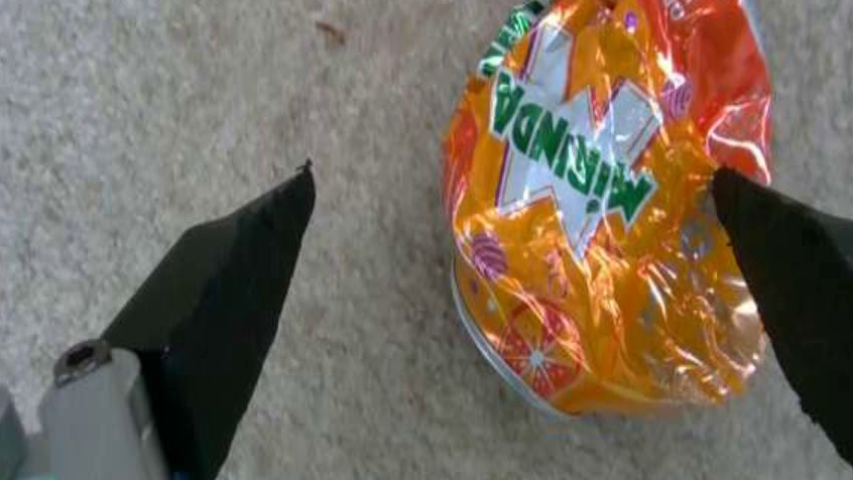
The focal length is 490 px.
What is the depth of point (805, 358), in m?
0.092
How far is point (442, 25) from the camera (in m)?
0.159
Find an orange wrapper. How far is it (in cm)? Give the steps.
Location: (621, 85)
Edges: (444, 152), (768, 152)
Size in pixels = 768 - 444 = 324 px
True size ≈ 8.4 cm
Depth = focal length · true size / size in pixels = 490 · 8.4 / 324 = 12.7 cm
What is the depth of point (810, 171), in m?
0.148
